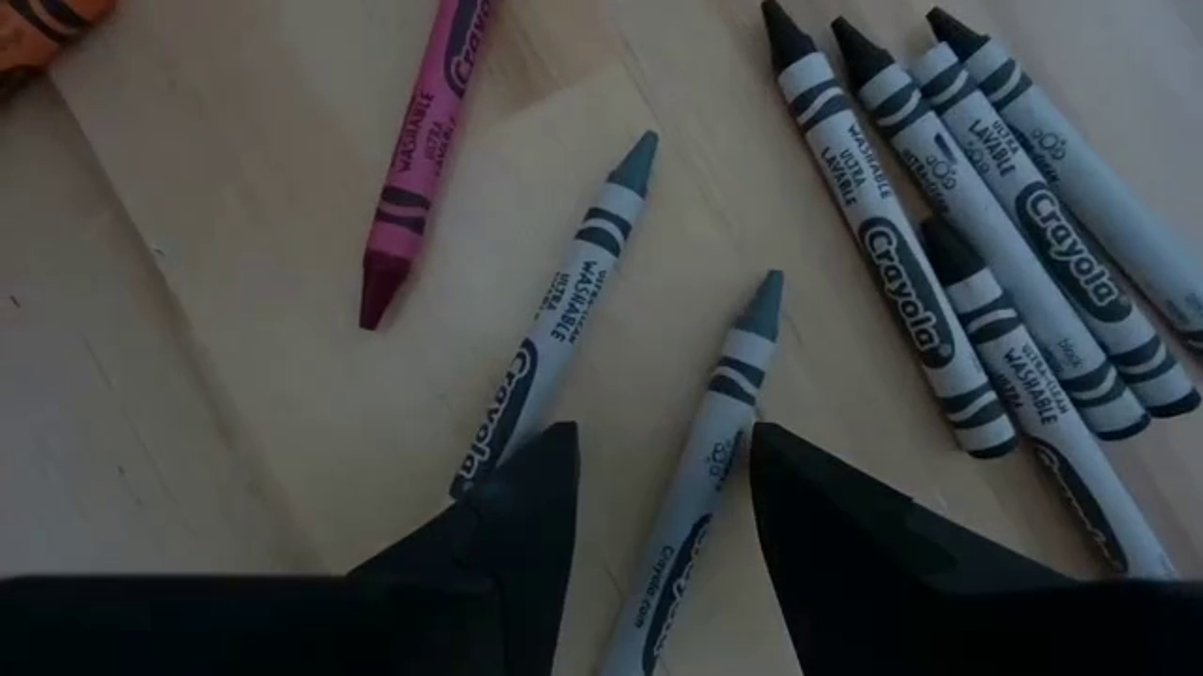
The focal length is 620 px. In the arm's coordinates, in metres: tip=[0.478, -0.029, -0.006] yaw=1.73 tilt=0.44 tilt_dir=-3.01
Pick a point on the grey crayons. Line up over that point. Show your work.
Grey crayons: at (562, 308)
Where the gripper would land: (665, 443)
Gap right in the picture: about -0.018 m
Gap up in the picture: about 0.023 m
Picture right, in the arm's axes = (cos(yaw), sin(yaw)) = (cos(1.73), sin(1.73)) = (-0.159, 0.987)
Picture up, in the arm's axes = (-sin(yaw), cos(yaw)) = (-0.987, -0.159)
Move = gap right * picture right + gap up * picture up = -0.018 * (-0.159, 0.987) + 0.023 * (-0.987, -0.159) = (-0.020, -0.021) m
Goal = tip + move = (0.478, -0.029) + (-0.020, -0.021) = (0.458, -0.050) m
Length of the move = sqrt((-0.020)^2 + (-0.021)^2) = 0.029 m
Lined up before moving (within 0.02 m)? 0.029 >= 0.02, so no
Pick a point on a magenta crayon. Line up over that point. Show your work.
Magenta crayon: at (423, 153)
Where the gripper would land: (665, 443)
Gap right in the picture: about -0.043 m
Gap up in the picture: about 0.049 m
Picture right, in the arm's axes = (cos(yaw), sin(yaw)) = (cos(1.73), sin(1.73)) = (-0.159, 0.987)
Picture up, in the arm's axes = (-sin(yaw), cos(yaw)) = (-0.987, -0.159)
Move = gap right * picture right + gap up * picture up = -0.043 * (-0.159, 0.987) + 0.049 * (-0.987, -0.159) = (-0.042, -0.050) m
Goal = tip + move = (0.478, -0.029) + (-0.042, -0.050) = (0.436, -0.079) m
Length of the move = sqrt((-0.042)^2 + (-0.050)^2) = 0.065 m
Lined up before moving (within 0.02 m)? 0.065 >= 0.02, so no
